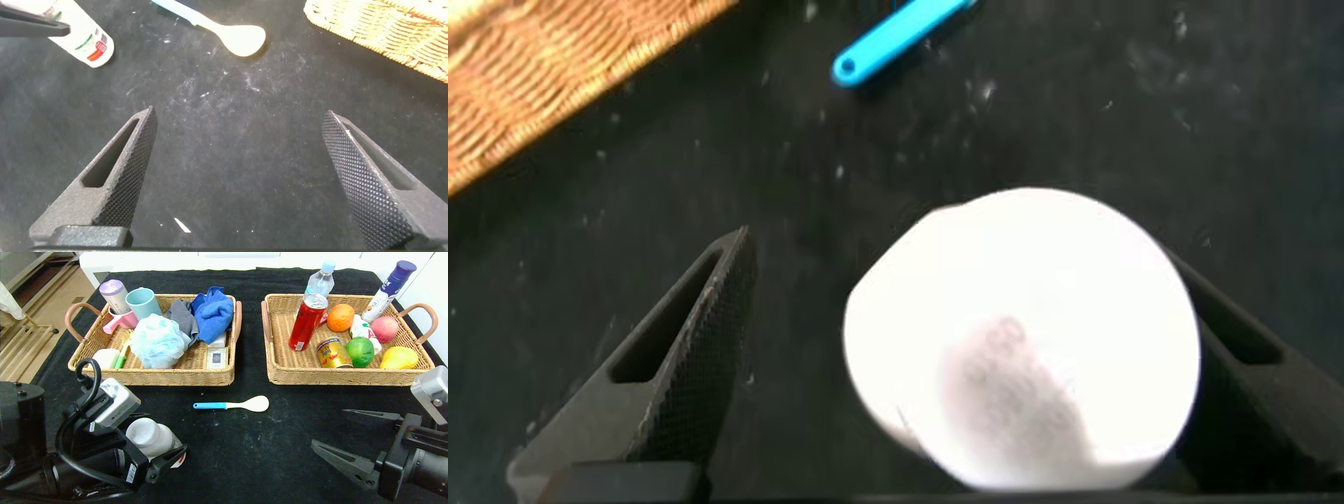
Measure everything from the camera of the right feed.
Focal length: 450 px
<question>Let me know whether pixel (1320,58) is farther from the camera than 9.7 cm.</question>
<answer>yes</answer>
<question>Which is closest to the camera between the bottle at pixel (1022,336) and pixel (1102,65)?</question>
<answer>The bottle at pixel (1022,336), I think.</answer>
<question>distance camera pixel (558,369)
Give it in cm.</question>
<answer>The depth is 19.3 cm.</answer>
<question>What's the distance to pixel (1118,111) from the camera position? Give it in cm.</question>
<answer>Roughly 21.2 cm from the viewpoint.</answer>
